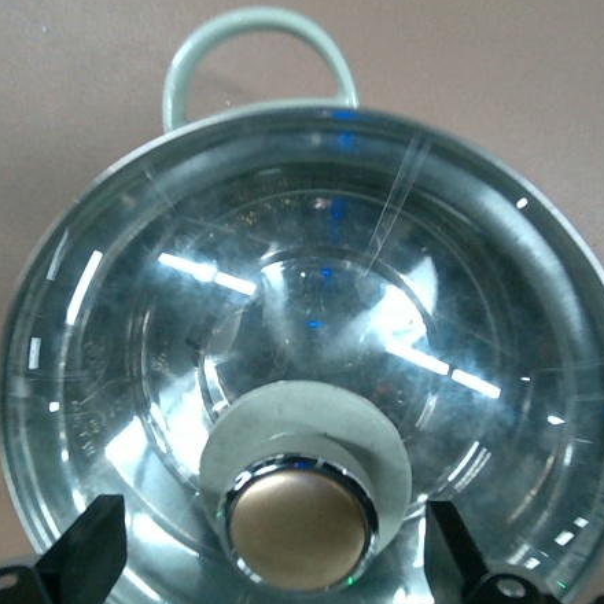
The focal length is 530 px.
Which ways, and how much each, should the gripper shift so its fingertips land on the tan knob? Answer in a sentence. Answer: The fingertips need to go 1 centimetre right, 1 centimetre up and 2 centimetres back.
